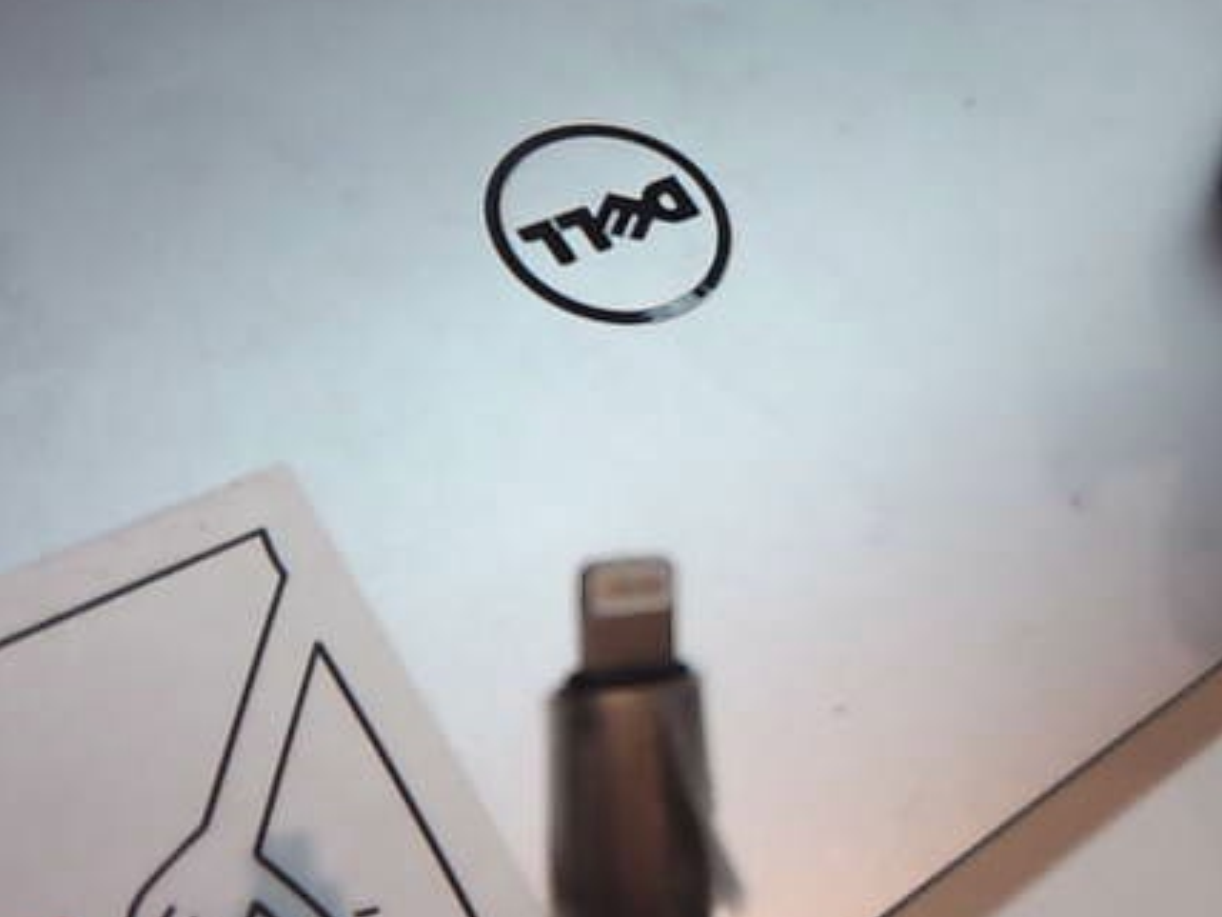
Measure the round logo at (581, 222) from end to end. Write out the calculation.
True size ≈ 4.0 cm
Edges: (486, 222), (726, 222)
Apparent size = 726 - 486 = 240 px
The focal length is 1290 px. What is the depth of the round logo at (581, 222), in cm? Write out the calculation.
Distance from the camera = focal length · true size / apparent size = 1290 · 4.0 / 240 = 21.5 cm
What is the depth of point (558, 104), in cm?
22.2
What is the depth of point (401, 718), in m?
0.167
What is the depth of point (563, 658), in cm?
17.7
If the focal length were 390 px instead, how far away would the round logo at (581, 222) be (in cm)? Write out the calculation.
Distance from the camera = focal length · true size / apparent size = 390 · 4.0 / 240 = 6.5 cm
